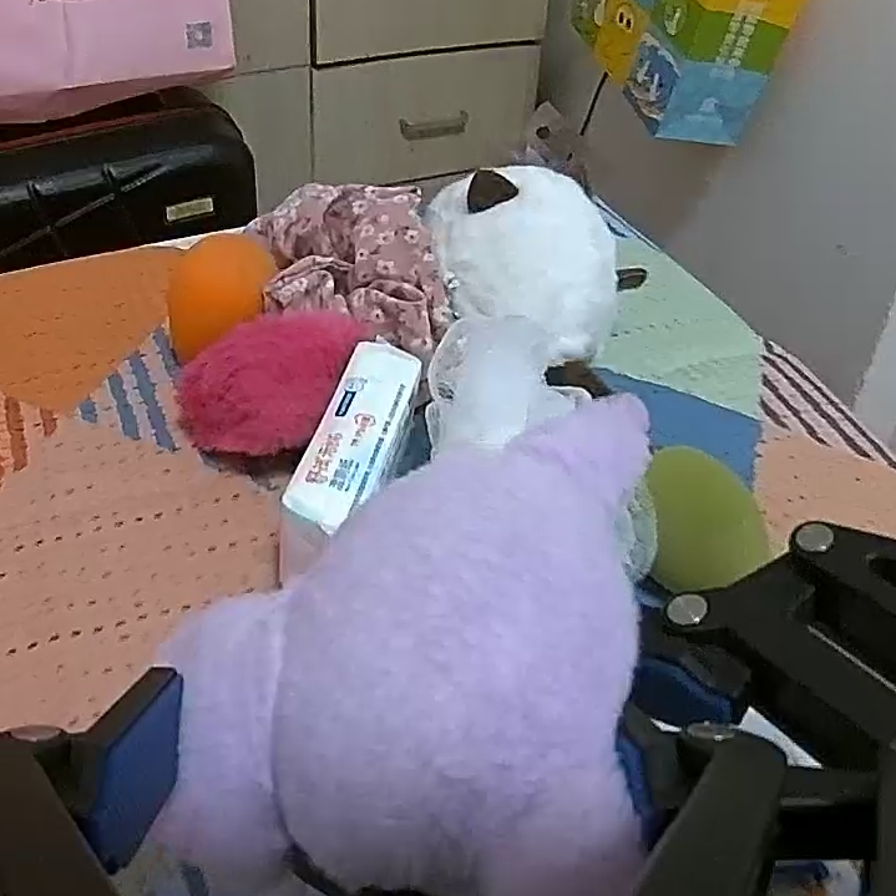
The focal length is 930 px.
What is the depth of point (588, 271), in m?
0.316
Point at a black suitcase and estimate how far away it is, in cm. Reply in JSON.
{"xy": [151, 168], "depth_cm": 81.2}
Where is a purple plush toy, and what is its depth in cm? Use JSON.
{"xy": [406, 714], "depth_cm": 11.3}
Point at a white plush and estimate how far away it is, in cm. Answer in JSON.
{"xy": [538, 258], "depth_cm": 31.2}
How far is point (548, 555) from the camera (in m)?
0.126
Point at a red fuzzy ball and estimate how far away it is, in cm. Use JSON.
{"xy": [254, 393], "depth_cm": 28.6}
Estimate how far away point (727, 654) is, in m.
0.146
